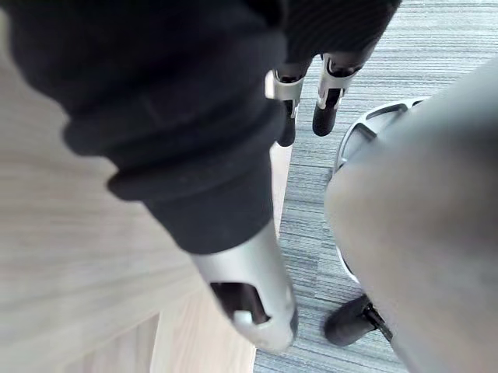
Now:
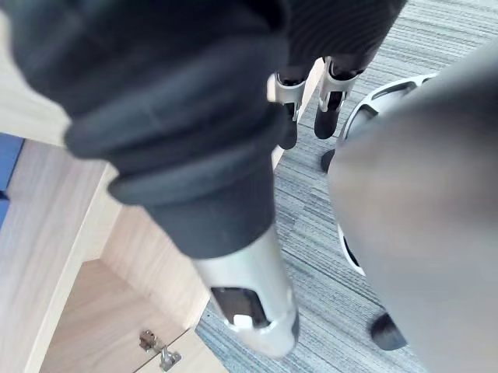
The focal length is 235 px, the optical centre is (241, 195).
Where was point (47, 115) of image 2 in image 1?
[104, 298]
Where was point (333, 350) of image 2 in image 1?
out of view
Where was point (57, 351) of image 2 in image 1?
out of view
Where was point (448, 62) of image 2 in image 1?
[398, 76]
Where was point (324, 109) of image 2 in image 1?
on the gripper
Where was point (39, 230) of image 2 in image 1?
out of view
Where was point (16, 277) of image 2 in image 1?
out of view
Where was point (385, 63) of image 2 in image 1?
hidden
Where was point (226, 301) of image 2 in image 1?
on the gripper
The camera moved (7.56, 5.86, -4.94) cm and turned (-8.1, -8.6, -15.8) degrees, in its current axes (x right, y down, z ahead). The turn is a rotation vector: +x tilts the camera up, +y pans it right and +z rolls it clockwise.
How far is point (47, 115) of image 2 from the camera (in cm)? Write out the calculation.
In image 1: (104, 298)
Lens distortion: small
Without the rotation = (104, 298) rotated by (8.1, 8.6, 15.8) degrees = (136, 223)
Disparity in y = 223 - 115 = 108 px
Pixels from centre = 223 - 195 = 28 px
Depth = (focal length * move down - pixels from centre * move ahead) / disparity = (235 * 5.86 - 28 * (-4.94)) / 108 = (1377.1 - (-138.32)) / 108 = 1515.42 / 108 = 14.0 cm
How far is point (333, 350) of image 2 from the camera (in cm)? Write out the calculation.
In image 1: out of view, so can't triangulate
Depth by eye: about 55.7 cm
